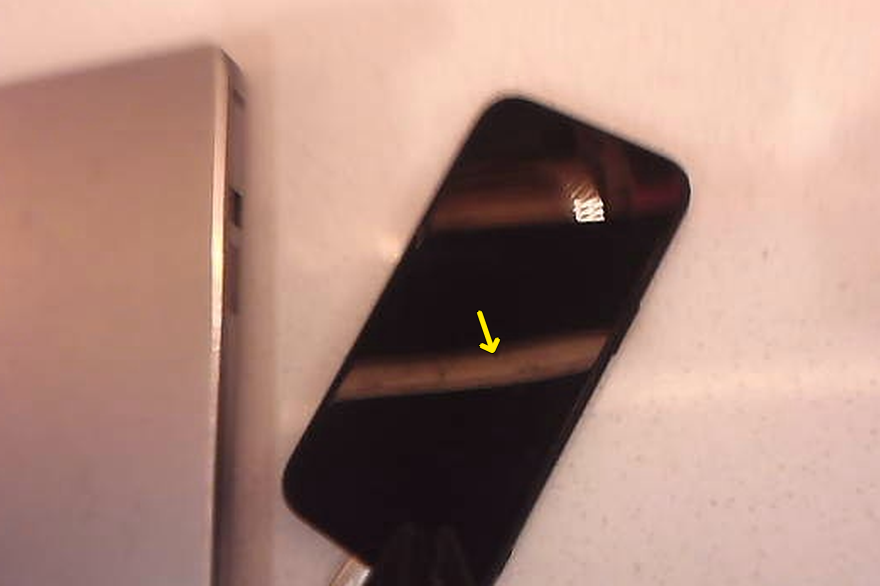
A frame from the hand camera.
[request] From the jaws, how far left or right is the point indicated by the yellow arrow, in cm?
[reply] 0.3 cm right
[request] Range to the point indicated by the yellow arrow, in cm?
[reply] 25.4 cm
